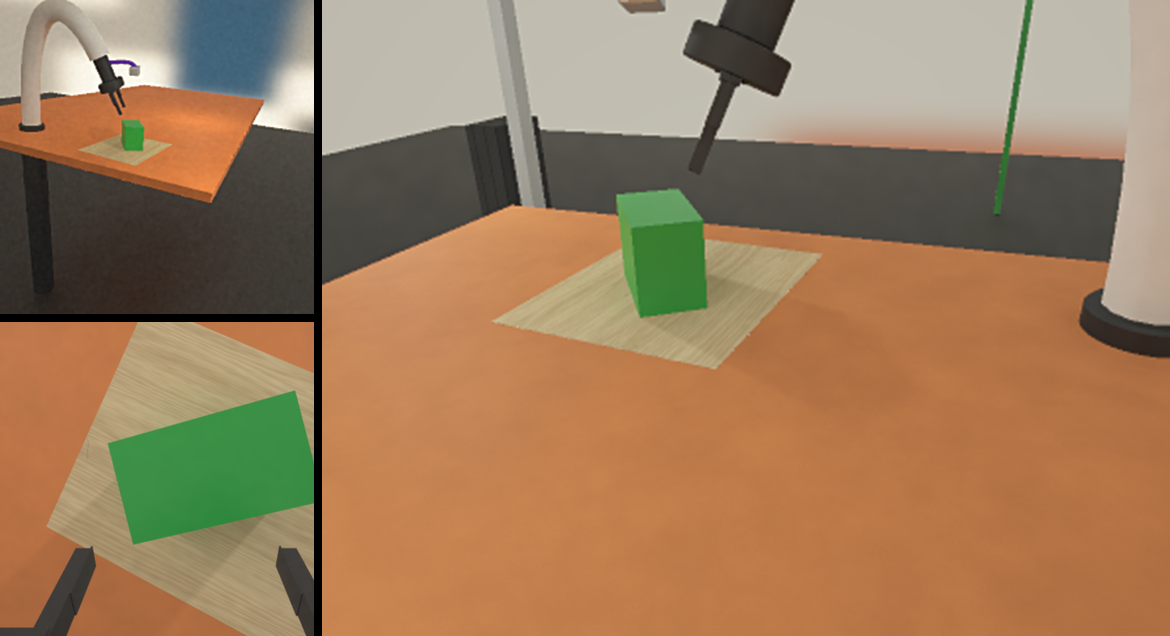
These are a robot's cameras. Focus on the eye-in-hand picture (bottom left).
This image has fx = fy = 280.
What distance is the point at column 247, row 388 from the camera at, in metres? Looks like 0.221 m.
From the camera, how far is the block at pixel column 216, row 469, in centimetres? 15.0 cm from the camera.
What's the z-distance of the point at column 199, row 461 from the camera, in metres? Around 0.152 m.
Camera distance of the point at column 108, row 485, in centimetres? Roughly 24.8 cm from the viewpoint.
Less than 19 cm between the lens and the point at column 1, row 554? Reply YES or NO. NO
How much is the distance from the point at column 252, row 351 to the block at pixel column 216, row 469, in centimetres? Around 12.7 cm.
